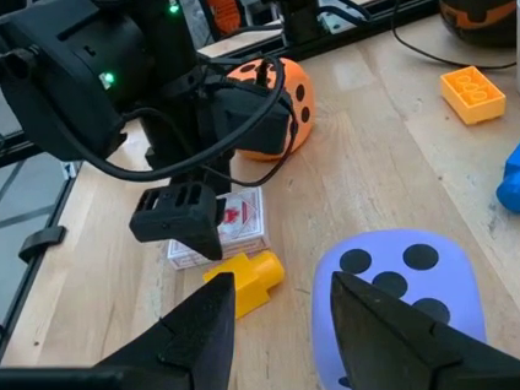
### Is the purple die left or right of the robot hand? Answer in JSON.
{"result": "right"}

### How far forward of the tool tip is the purple die, along the tool axis (centimetres)? A rough figure will do. Answer in JSON.
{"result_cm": 8}

### left/right distance from the fingertips to the box at (243, 228)
Answer in centimetres. A rough figure will do. Answer in JSON. Positive means left.
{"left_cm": 1}

